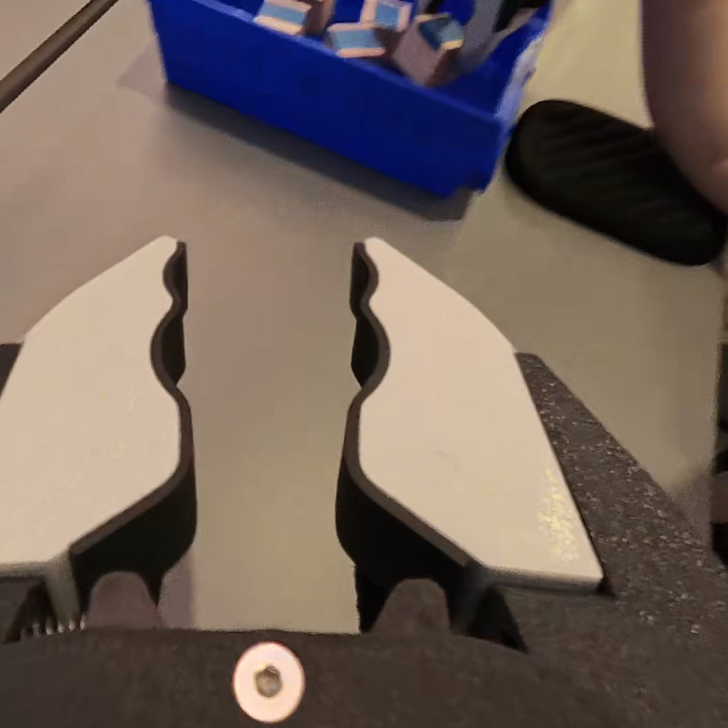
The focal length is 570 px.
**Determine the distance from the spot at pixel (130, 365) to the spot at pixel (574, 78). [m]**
~0.608 meters

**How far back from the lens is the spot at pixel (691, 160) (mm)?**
Approximately 489 millimeters.

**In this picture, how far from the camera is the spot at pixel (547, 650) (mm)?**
Estimated at 64 millimeters.

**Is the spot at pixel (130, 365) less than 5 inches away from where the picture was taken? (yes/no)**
yes

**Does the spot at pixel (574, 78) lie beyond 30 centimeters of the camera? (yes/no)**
yes

